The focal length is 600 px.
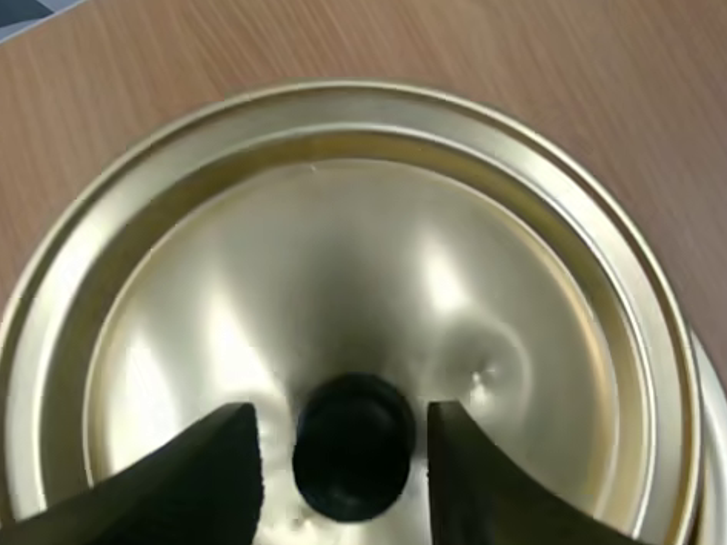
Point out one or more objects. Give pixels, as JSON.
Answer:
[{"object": "lid", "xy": [368, 274]}]

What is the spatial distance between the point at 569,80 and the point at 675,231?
7.1 cm

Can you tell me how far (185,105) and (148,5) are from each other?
5.2 centimetres

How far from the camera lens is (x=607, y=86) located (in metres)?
0.225

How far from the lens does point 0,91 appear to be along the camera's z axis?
0.281 m

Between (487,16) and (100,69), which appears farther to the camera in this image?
(100,69)

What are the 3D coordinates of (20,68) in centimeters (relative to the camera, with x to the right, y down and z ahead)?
(-15.5, -9.3, 28.0)

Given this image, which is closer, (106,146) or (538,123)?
(538,123)

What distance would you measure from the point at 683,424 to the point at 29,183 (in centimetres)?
27.1

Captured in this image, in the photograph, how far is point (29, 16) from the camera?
1.141 feet

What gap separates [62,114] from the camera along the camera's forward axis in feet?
0.896

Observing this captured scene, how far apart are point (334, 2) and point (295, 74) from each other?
35 millimetres

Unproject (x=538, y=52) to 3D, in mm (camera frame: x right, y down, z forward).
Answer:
(70, -88, 233)

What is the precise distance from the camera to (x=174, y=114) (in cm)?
26.2

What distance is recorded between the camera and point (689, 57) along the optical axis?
0.220 m

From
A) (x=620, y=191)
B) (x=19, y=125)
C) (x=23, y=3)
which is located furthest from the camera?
(x=23, y=3)

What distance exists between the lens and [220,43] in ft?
0.859

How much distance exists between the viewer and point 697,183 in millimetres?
214
